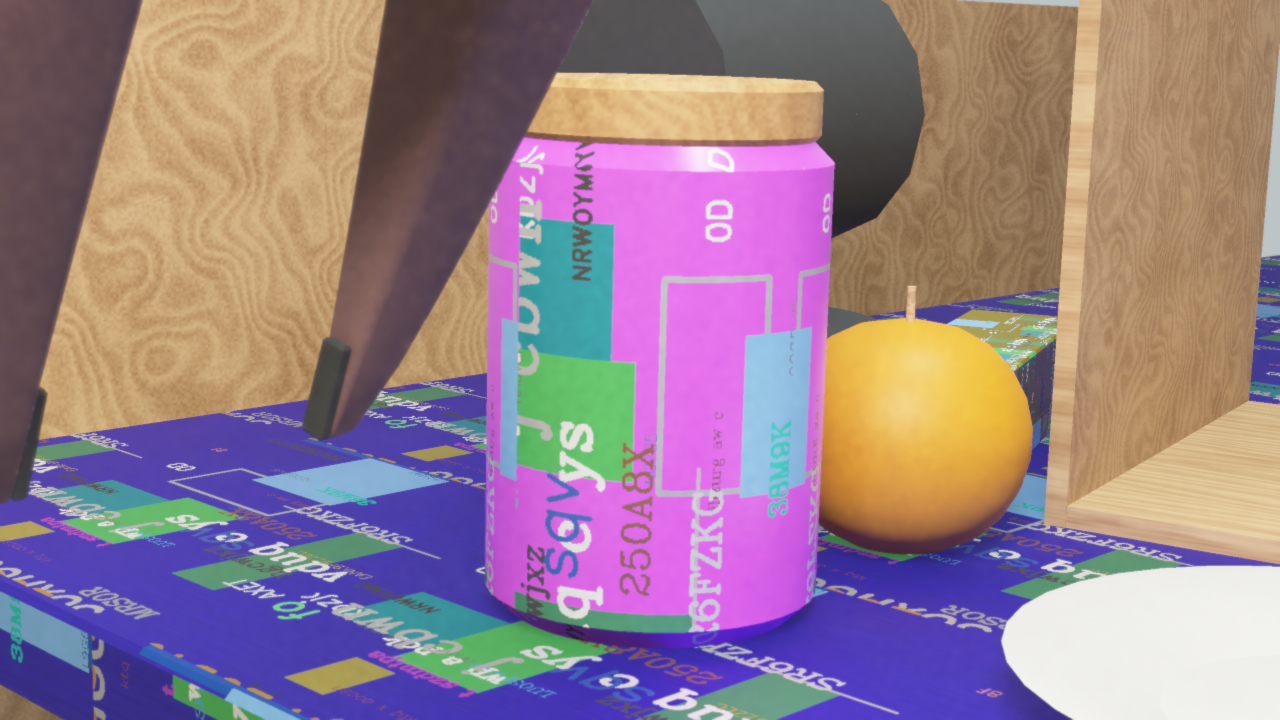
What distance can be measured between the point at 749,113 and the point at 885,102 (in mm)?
291

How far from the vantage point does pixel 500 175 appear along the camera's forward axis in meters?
0.275

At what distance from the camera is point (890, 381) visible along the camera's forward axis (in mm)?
502

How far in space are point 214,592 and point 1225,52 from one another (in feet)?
1.325

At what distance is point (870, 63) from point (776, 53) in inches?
2.22

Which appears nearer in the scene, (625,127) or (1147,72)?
(625,127)

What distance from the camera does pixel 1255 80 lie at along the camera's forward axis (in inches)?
27.26

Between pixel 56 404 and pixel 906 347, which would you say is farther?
pixel 56 404

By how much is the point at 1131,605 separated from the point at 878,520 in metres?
0.083

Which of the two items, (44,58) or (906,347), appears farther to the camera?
(906,347)

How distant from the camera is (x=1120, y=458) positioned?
0.605 meters

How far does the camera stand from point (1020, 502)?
0.595 metres

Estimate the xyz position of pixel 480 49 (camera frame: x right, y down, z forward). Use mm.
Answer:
(-22, -44, 256)

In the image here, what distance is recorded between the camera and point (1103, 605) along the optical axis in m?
0.443

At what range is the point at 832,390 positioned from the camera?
1.671ft

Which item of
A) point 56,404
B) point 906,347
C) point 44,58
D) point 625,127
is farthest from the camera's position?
point 56,404

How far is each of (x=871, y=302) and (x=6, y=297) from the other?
1017mm

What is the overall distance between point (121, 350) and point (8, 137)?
24.90 inches

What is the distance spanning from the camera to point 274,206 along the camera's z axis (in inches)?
33.77

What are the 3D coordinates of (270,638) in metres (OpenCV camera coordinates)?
(-0.090, 0.068, 0.444)

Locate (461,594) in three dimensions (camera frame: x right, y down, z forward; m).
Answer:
(-0.047, 0.062, 0.483)

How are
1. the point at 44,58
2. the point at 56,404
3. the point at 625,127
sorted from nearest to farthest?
1. the point at 44,58
2. the point at 625,127
3. the point at 56,404

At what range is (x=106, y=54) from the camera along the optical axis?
204 mm
